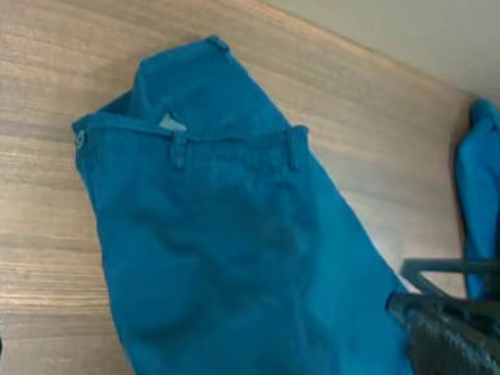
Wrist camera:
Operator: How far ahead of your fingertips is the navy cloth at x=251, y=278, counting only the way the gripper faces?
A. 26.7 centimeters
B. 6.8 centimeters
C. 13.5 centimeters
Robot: A. 26.7 centimeters
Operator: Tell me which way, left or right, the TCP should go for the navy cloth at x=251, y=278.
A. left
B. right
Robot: B. right
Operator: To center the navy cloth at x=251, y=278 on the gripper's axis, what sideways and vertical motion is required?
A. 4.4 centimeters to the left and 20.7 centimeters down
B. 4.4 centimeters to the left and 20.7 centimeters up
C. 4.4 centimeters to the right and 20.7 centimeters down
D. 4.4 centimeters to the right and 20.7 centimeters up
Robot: C. 4.4 centimeters to the right and 20.7 centimeters down
